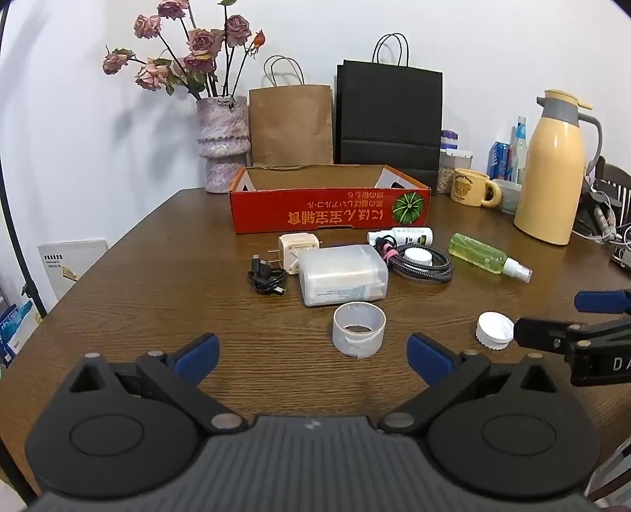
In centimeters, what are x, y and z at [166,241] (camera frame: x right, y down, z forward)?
(-24.5, -3.6, 44.4)

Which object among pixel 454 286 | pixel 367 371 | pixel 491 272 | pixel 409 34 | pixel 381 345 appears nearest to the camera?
pixel 367 371

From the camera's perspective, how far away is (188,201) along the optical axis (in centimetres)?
64.3

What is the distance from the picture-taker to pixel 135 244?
1.415 feet

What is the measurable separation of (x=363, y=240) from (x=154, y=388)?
394 millimetres

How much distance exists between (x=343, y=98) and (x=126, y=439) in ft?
2.312

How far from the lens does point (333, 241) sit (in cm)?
43.8

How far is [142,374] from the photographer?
0.074 m

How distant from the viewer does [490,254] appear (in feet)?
1.145

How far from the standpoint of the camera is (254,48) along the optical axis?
446 mm

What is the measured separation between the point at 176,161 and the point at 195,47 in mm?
378

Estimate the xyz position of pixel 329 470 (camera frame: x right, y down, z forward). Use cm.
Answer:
(0.3, 3.8, 4.4)

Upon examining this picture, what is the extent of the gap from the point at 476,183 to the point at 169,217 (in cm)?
69.8

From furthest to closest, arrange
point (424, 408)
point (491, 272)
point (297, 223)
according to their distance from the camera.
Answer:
point (297, 223)
point (491, 272)
point (424, 408)

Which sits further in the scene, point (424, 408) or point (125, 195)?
point (125, 195)

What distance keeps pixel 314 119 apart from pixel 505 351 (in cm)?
64.2

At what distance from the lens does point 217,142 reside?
0.617 m

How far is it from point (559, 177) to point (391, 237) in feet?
1.262

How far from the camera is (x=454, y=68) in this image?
64.8 centimetres

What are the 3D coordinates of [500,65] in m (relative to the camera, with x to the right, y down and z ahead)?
(0.585, -0.622, 0.627)

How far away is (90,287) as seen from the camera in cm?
31.5

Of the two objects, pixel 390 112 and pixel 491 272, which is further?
pixel 390 112

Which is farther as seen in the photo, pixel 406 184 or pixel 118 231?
pixel 118 231
